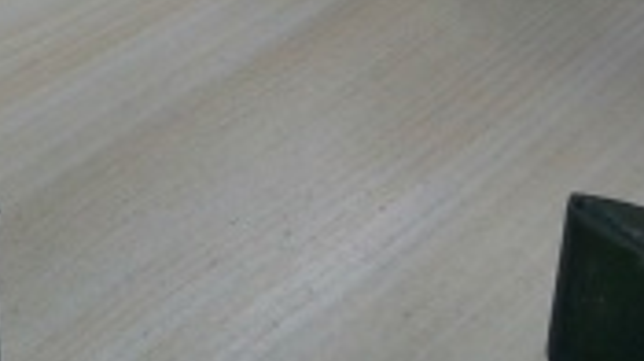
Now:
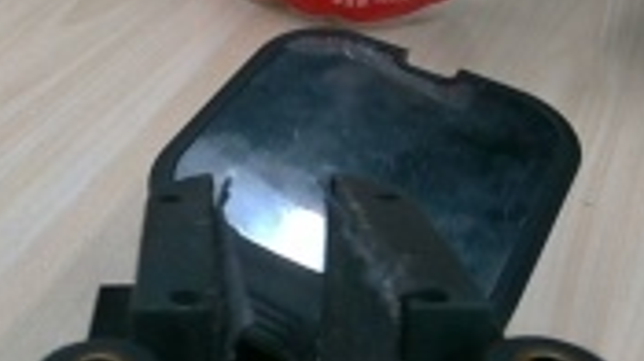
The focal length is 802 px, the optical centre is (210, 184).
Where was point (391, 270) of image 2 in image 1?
on the gripper
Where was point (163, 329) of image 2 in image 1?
on the gripper
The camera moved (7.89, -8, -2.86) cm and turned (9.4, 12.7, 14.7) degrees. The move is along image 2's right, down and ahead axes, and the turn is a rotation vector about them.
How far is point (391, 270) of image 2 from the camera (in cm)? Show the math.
In image 1: it moves with the camera, so can't triangulate
Depth ≈ 8.4 cm
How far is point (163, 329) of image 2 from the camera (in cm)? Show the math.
In image 1: it moves with the camera, so can't triangulate
Depth ≈ 7.7 cm
